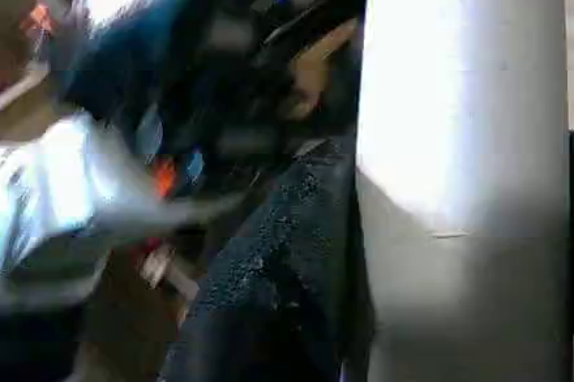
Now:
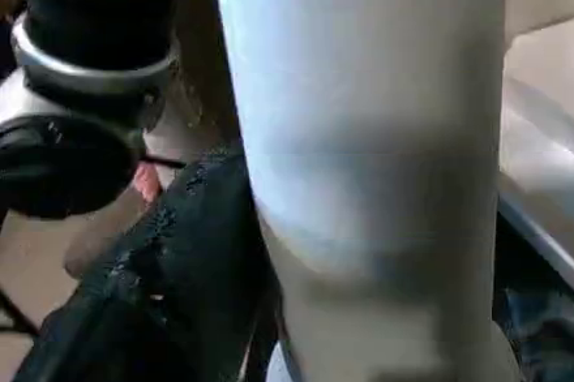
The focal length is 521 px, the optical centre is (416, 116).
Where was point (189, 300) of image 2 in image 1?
on the gripper
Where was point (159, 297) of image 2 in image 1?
on the gripper
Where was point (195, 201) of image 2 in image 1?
on the gripper
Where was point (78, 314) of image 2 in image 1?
on the gripper
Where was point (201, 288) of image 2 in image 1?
on the gripper
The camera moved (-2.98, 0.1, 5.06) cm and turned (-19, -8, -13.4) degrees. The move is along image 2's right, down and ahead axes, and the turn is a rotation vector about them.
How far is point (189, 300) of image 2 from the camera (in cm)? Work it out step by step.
In image 1: it moves with the camera, so can't triangulate
Estimated depth ≈ 6.0 cm
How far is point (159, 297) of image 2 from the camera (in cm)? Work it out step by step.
In image 1: it moves with the camera, so can't triangulate
Estimated depth ≈ 5.7 cm
